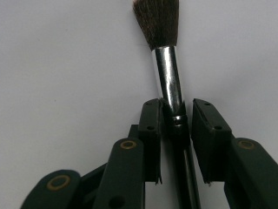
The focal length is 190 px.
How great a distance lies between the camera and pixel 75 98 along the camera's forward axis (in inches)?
4.42

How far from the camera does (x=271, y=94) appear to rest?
0.334 ft

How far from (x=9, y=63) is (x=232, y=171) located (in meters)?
0.128

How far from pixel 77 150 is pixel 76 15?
0.254 feet

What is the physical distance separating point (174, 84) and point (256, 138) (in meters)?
0.062

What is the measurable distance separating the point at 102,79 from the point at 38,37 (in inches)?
1.72

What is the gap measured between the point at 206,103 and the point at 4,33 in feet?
0.389

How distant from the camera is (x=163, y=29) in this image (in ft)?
0.279

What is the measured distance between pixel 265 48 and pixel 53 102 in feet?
0.414

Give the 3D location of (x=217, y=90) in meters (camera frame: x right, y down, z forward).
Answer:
(0.045, -0.008, 0.105)

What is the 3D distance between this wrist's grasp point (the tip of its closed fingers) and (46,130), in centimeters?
7.4

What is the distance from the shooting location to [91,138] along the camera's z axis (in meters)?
0.112

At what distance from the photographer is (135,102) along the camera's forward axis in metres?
0.109

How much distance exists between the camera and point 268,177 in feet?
0.156

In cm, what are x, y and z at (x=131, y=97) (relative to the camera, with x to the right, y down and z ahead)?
(-0.4, -0.4, 10.9)

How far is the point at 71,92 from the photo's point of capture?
0.369 ft

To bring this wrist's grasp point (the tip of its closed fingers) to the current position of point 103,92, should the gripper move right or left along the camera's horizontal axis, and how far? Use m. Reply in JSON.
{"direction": "left", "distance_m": 0.041}

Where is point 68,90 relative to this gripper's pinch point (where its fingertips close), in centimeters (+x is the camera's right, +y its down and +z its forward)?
(-6.1, -1.5, 0.1)

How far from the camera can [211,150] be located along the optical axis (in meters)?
0.067

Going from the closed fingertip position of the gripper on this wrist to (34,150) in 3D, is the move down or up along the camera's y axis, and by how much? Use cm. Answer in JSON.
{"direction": "down", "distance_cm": 1.9}

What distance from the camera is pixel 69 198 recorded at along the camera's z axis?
0.050m

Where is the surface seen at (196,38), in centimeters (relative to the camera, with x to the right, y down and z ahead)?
(3.3, -3.8, 10.5)
